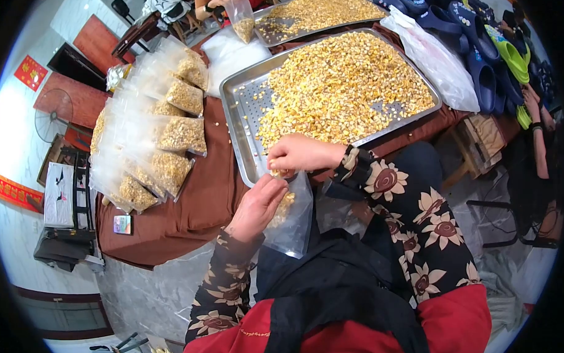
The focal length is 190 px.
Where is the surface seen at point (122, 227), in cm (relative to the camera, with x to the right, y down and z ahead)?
(-67.1, 22.6, 57.4)

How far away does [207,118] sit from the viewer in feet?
1.904

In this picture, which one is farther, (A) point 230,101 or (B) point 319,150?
(A) point 230,101

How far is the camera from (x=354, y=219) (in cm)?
103.1

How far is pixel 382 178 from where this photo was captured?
253 mm

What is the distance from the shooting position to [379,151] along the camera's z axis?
405 millimetres

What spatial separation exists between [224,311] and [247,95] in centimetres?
58.1

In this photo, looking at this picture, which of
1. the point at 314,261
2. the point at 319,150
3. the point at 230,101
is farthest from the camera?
the point at 230,101

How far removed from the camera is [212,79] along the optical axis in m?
0.598

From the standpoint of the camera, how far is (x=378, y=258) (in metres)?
0.332

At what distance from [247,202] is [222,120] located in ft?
1.163

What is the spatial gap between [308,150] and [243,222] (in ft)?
0.517

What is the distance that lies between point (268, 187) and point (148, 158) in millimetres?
444

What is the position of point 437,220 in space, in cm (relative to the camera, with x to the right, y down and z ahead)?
(23.9, 7.1, 21.4)

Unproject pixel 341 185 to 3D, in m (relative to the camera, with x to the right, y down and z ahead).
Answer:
(0.094, 0.014, 0.290)

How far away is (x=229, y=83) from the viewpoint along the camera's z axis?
559 millimetres

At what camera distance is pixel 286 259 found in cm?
43.7

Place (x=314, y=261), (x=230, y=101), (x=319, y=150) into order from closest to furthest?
(x=319, y=150) → (x=314, y=261) → (x=230, y=101)

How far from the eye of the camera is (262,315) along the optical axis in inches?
9.61

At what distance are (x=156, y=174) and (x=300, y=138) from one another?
1.469ft

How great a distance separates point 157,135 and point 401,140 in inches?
27.15

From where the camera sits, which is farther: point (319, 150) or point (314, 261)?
point (314, 261)
